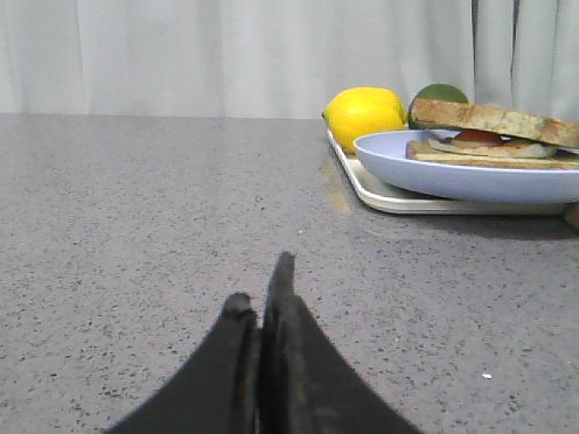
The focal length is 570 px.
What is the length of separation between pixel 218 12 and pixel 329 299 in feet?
1.661

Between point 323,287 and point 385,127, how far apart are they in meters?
0.286

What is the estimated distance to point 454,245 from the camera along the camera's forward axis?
0.402m

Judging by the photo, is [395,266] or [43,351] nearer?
[43,351]

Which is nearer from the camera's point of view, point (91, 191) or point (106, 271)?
point (106, 271)

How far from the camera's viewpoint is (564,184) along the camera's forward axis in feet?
1.303

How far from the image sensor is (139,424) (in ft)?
0.221

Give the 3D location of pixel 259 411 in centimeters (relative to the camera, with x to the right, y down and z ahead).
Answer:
(-0.5, 3.3, 9.9)

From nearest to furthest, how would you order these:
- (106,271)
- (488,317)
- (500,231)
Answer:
1. (488,317)
2. (106,271)
3. (500,231)

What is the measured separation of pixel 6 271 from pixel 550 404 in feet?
0.993

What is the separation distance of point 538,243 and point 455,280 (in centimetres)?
9.5

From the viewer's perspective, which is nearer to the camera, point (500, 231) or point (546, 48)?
point (500, 231)

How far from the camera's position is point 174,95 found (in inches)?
29.57

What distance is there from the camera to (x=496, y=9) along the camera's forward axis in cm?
74.2

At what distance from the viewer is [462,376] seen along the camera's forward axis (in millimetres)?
267

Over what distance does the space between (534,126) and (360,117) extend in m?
0.179

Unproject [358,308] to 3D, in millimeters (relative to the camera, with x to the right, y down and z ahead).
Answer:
(38, 50, 318)

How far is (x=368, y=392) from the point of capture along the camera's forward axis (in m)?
0.079

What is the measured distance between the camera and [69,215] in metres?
0.433

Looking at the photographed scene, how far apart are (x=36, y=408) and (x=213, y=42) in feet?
1.896

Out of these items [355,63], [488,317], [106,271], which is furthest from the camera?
[355,63]

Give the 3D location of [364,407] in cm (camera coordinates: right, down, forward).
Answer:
(1.0, 2.5, 7.5)

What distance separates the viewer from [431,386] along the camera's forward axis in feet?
0.850
